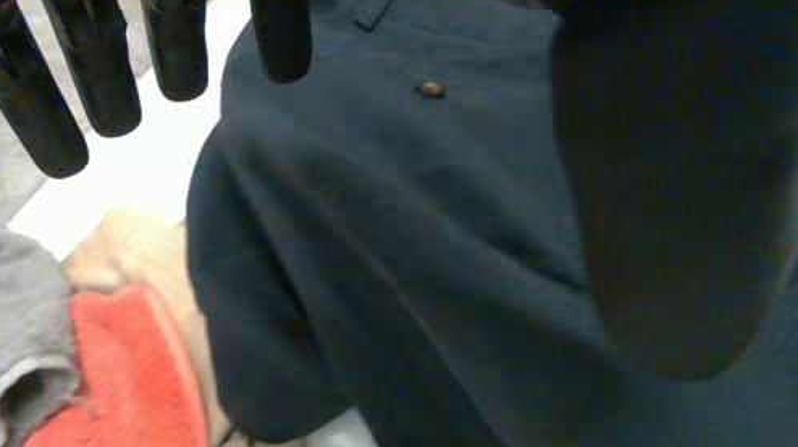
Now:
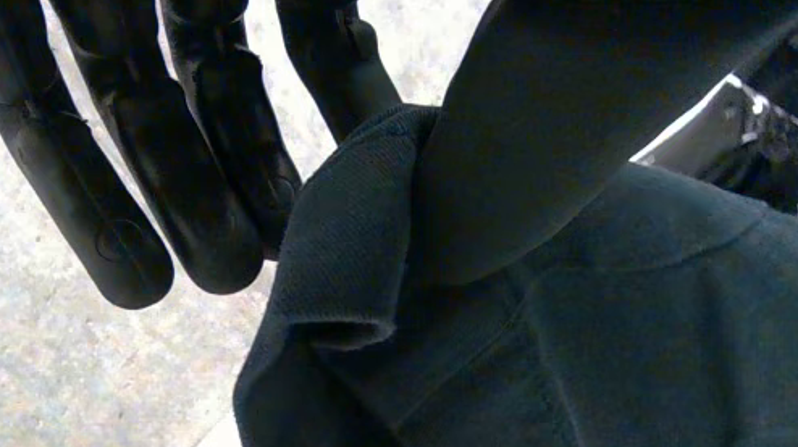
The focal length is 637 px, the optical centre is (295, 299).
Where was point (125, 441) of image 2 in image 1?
out of view
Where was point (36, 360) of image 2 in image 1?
out of view
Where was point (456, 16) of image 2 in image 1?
out of view
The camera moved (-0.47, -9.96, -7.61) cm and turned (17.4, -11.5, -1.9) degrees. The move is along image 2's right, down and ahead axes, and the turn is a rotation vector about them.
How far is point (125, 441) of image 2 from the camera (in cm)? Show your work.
Same point in image 1: out of view, so can't triangulate
Depth by eye ≈ 76.3 cm
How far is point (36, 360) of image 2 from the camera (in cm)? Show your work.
Same point in image 1: out of view, so can't triangulate
Depth by eye ≈ 71.3 cm
